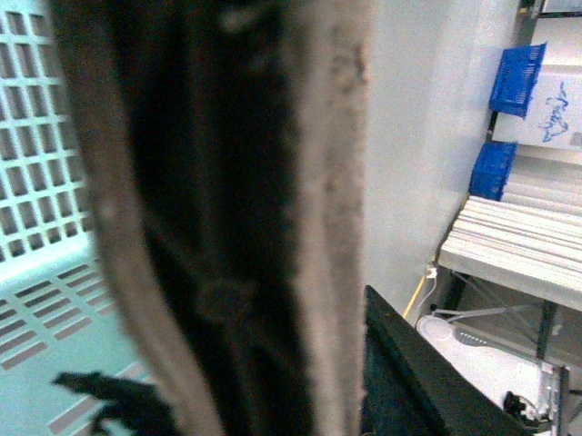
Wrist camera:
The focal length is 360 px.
Along the viewing direction, how far away is point <56, 262>, in m? Use a full sentence.
The estimated depth of point <56, 262> from the camera is 0.291m.
Tell me the distance from the camera to point <40, 255>. Answer in m. Use a full sentence.
Point <40, 255> sits 0.282m from the camera.
Does the basket wall at <45, 182> sit beyond the 0.2m mark from the camera?
Yes.
How far does the camera sit from point <64, 176>, in m? Use a full sentence.
The distance between the lens and point <64, 176> is 0.287m.
How far from the camera would you say point <16, 270> is, in m? Use a full sentence.
From where the picture was taken, point <16, 270> is about 0.272m away.
What's the range from the camera to point <31, 235>, in m? Use a full sentence.
Point <31, 235> sits 0.277m from the camera.
